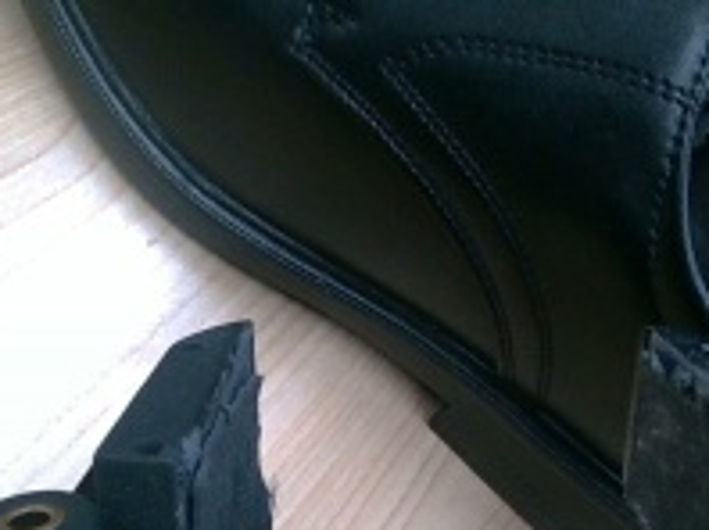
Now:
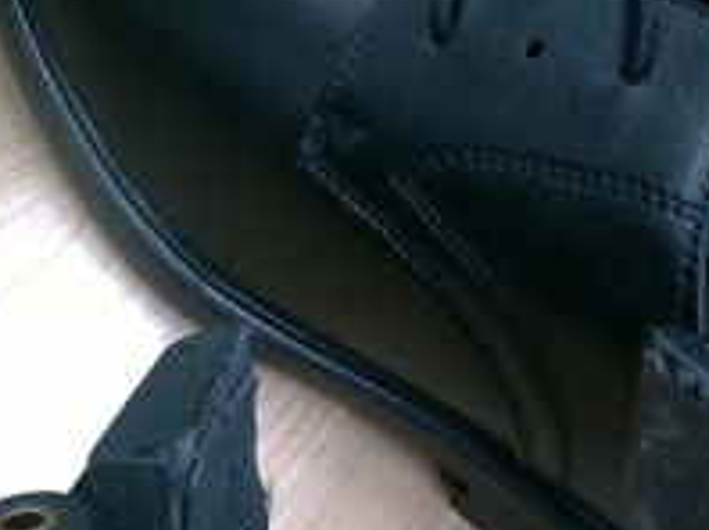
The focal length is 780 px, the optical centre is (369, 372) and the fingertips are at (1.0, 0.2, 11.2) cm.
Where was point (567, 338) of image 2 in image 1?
[551, 230]
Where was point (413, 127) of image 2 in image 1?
[406, 14]
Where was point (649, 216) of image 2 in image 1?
[638, 101]
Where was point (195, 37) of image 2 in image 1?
out of view
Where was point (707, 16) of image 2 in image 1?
out of view
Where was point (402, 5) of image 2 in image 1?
out of view
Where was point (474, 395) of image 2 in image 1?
[457, 300]
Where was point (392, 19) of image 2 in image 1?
out of view
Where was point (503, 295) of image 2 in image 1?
[488, 184]
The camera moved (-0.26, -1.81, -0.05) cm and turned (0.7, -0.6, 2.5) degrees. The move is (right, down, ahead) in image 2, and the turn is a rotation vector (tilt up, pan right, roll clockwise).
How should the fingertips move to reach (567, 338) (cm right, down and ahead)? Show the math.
In image 1: (551, 230)
Lens distortion: small
Without the rotation = (551, 230) rotated by (-0.7, 0.6, -2.5) degrees = (553, 232)
Shift in y = 232 - 338 = -106 px
Pixels from centre = 232 - 372 = -140 px
Depth = (focal length × move down - pixels from centre × move ahead) / shift = (780 × (-1.81) - (-140) × (-0.05)) / (-106) = (-1411.8 - 7) / (-106) = -1418.8 / (-106) = 13.4 cm
Right of the camera = (x - centre x) × depth / focal length = (567 - 369) × 13.4 / 780 = 3.4 cm
Down from the camera = (y - centre y) × depth / focal length = (338 - 372) × 13.4 / 780 = -0.6 cm
Offset = (right, down, depth) - fingertips = (3.4, -0.6, 13.4) - (1.0, 0.2, 11.2) = (2.4, -0.8, 2.2) cm
Between the fingers? no
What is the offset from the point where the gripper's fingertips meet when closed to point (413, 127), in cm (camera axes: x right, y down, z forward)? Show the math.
In image 1: (406, 14)
Lens distortion: small
Without the rotation = (406, 14) rotated by (-0.7, 0.6, -2.5) degrees = (399, 24)
Shift in y = 24 - 127 = -103 px
Pixels from centre = 24 - 372 = -348 px
Depth = (focal length × move down - pixels from centre × move ahead) / shift = (780 × (-1.81) - (-348) × (-0.05)) / (-103) = (-1411.8 - 17.4) / (-103) = -1429.2 / (-103) = 13.9 cm
Right of the camera = (x - centre x) × depth / focal length = (413 - 369) × 13.9 / 780 = 0.8 cm
Down from the camera = (y - centre y) × depth / focal length = (127 - 372) × 13.9 / 780 = -4.4 cm
Offset = (right, down, depth) - fingertips = (0.8, -4.4, 13.9) - (1.0, 0.2, 11.2) = (-0.2, -4.6, 2.7) cm
Between the fingers? no
